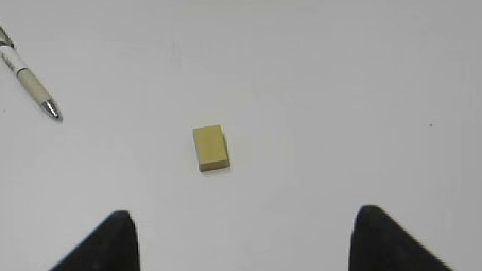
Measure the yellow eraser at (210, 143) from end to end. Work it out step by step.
Real size ~ 3.4 cm
Endpoints: (207, 126), (215, 169)
Size in pixels = sqrt((215 - 207)**2 + (169 - 126)**2) = 44 px
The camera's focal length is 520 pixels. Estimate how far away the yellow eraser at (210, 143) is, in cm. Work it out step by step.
Depth = focal length * real size / size in pixels = 520 * 3.4 / 44 = 40.2 cm
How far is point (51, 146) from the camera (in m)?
0.387
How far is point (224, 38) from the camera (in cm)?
45.3
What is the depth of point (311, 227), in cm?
35.9
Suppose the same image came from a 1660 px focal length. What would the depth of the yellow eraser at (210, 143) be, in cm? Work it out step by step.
Depth = focal length * real size / size in pixels = 1660 * 3.4 / 44 = 128.3 cm
